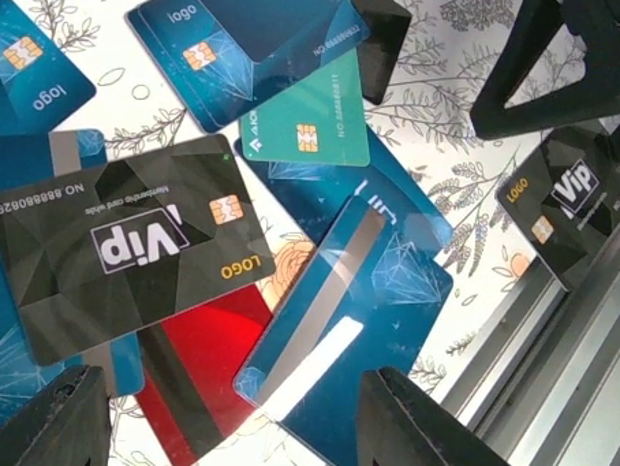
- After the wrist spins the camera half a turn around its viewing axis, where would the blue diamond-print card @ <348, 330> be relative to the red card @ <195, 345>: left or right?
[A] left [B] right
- [A] left
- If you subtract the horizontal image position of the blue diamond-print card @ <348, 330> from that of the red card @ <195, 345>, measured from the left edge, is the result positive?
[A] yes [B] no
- [B] no
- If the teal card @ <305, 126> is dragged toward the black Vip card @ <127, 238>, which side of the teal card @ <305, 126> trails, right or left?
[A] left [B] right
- [B] right
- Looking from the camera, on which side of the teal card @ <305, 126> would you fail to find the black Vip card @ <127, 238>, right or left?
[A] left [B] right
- [B] right
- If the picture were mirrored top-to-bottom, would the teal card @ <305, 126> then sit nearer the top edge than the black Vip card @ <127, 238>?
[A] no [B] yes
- [A] no
